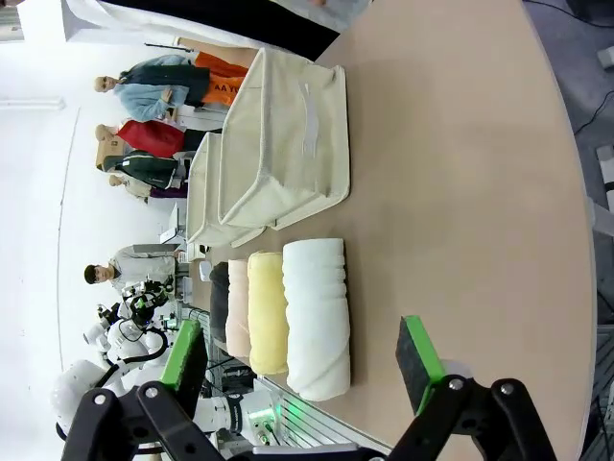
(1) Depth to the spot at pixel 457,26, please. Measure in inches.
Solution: About 11.9 inches
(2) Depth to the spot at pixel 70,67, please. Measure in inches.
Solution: About 144.4 inches
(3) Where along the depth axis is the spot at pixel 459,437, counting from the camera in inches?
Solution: About 10.9 inches
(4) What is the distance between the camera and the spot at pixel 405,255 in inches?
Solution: About 14.7 inches
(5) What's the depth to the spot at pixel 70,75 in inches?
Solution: About 148.7 inches
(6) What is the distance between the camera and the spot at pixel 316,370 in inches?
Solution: About 16.3 inches
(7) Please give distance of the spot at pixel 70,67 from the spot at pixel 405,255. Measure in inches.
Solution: About 212.0 inches
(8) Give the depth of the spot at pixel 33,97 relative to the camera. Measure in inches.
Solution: About 143.6 inches
